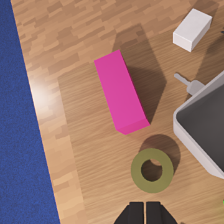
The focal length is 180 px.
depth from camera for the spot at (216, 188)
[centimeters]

From the lens, the spot at (216, 188) is about 23.7 centimeters away.

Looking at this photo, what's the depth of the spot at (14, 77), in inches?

Looking through the camera, the spot at (14, 77) is about 67.0 inches away.

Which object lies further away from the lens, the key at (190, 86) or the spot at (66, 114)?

Seen from the camera, of the key at (190, 86) and the spot at (66, 114) the further one is the spot at (66, 114).

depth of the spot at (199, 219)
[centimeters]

The spot at (199, 219) sits 23.5 centimeters from the camera.

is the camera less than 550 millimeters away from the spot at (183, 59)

Yes

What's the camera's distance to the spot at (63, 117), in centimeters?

The range from the camera to the spot at (63, 117) is 35.3 centimeters.

